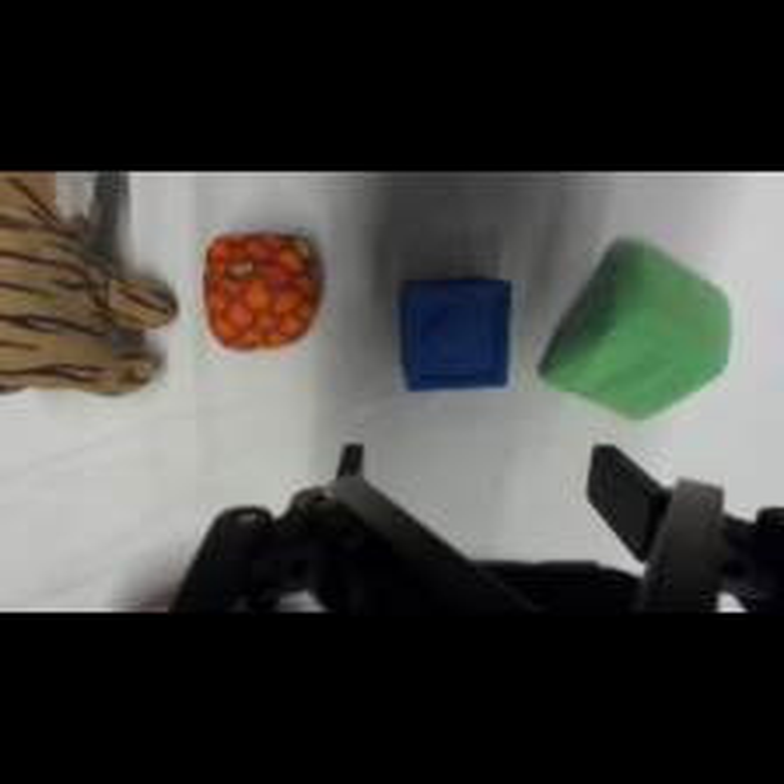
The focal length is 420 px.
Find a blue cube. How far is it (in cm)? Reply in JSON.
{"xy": [456, 334], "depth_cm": 22.4}
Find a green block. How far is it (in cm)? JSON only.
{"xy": [649, 334], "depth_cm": 23.2}
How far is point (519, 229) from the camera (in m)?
0.257
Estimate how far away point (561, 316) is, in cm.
27.3
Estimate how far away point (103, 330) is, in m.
0.222
